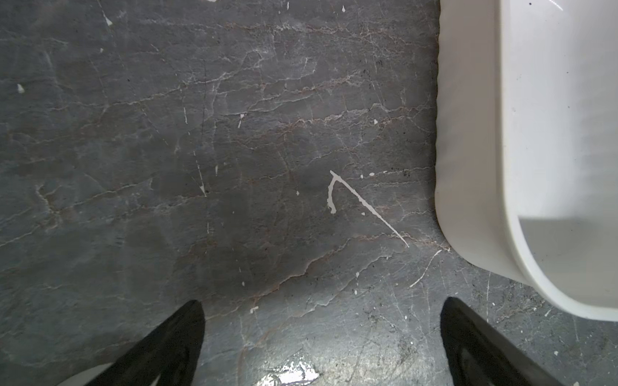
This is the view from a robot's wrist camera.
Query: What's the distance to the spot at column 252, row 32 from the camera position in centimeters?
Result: About 15.8 cm
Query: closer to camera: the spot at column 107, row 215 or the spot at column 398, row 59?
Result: The spot at column 107, row 215
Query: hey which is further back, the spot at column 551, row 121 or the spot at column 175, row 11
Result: The spot at column 551, row 121
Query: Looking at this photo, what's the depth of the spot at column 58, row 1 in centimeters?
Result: About 14.1 cm
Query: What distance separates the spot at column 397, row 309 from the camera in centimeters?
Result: About 15.7 cm
